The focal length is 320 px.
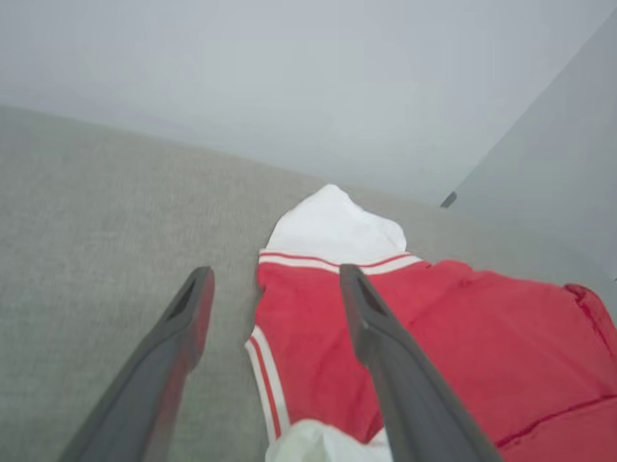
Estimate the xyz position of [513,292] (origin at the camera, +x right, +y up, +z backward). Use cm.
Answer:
(21.5, -6.4, -34.8)

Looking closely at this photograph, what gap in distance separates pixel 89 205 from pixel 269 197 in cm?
16.3

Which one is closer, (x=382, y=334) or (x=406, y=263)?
(x=382, y=334)

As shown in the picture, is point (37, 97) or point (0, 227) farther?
point (37, 97)

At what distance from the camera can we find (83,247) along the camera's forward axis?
212 mm

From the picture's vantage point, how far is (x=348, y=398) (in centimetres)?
20.8

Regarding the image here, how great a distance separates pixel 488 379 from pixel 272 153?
17.65 inches

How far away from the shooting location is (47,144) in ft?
0.890

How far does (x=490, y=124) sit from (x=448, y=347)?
484mm

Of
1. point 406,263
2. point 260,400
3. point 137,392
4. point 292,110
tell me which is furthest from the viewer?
point 292,110

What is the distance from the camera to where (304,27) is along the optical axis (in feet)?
1.388

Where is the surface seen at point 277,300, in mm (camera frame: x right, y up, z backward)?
(-23, -49, -226)

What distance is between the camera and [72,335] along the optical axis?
6.87 inches

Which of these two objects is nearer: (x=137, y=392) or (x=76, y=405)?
(x=137, y=392)

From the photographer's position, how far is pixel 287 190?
34.7cm

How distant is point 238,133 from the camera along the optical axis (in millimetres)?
521

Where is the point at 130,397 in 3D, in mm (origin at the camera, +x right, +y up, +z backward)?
(-36, -34, -61)

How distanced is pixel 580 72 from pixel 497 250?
14.15 inches

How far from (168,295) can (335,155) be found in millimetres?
450

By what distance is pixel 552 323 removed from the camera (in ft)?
1.115

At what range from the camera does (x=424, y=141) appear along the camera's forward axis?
606 millimetres

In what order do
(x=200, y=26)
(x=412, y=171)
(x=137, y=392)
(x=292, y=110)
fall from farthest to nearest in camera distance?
(x=412, y=171) → (x=292, y=110) → (x=200, y=26) → (x=137, y=392)

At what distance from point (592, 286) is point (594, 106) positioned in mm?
304
